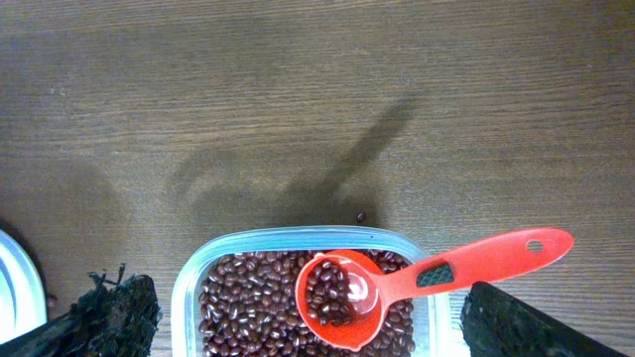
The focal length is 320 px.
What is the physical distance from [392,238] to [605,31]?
0.242 m

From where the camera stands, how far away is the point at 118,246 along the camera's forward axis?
266mm

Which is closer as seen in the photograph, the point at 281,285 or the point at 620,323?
the point at 281,285

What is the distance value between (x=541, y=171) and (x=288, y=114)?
20.3 centimetres

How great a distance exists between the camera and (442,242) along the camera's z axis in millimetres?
251

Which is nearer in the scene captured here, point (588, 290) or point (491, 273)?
point (491, 273)

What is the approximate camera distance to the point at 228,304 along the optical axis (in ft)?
0.651

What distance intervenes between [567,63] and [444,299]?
8.30 inches

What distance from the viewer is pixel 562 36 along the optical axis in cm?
24.8

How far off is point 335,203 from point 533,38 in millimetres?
202

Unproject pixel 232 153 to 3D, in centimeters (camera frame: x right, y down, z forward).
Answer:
(-6.6, -2.0, 26.1)

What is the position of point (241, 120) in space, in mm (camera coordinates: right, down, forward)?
(-59, -46, 261)

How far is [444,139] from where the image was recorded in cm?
25.2

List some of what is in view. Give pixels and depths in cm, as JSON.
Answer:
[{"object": "red scoop", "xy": [398, 286], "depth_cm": 17.1}, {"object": "single bean", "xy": [361, 217], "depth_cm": 25.4}]

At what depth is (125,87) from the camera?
0.875 feet

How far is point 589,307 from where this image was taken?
9.67 inches

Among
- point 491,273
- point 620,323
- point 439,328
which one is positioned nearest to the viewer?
point 491,273

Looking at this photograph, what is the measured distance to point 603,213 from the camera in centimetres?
24.5
